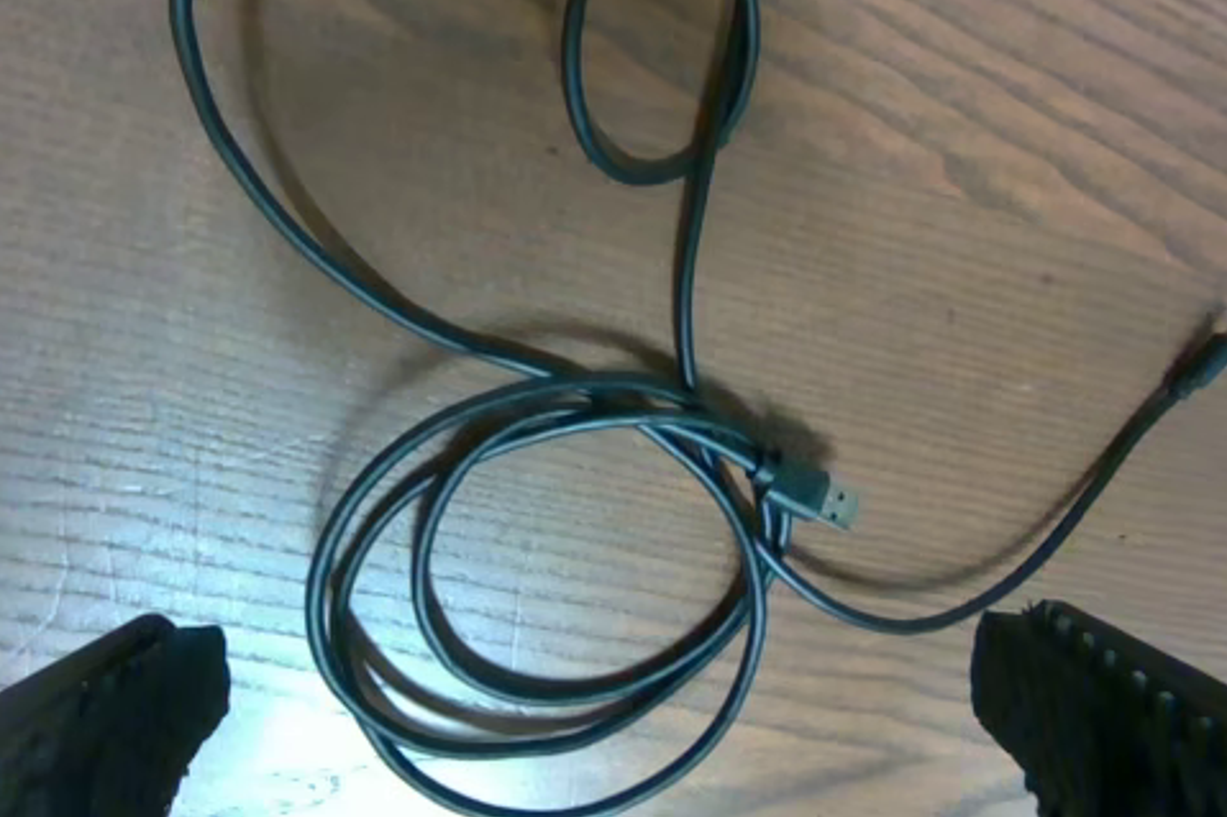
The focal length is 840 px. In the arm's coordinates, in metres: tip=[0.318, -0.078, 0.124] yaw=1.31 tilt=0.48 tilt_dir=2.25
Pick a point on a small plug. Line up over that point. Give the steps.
Small plug: pixel (1215, 349)
Where the gripper would land: (448, 449)
Error right in the image ≈ 0.264 m
Error up in the image ≈ 0.024 m
Image right, in the arm's axes = (cos(yaw), sin(yaw)) = (cos(1.31), sin(1.31)) = (0.258, 0.966)
Image up, in the arm's axes = (-sin(yaw), cos(yaw)) = (-0.966, 0.258)
Move = error right · image right + error up · image up = 0.264 · (0.258, 0.966) + 0.024 · (-0.966, 0.258) = (0.045, 0.261) m
New position = tip + move = (0.318, -0.078) + (0.045, 0.261) = (0.363, 0.183) m
Length of the move = √(0.045² + 0.261²) = 0.265 m
Lined up before the move (within 0.02 m)? 0.265 ≥ 0.02, so no
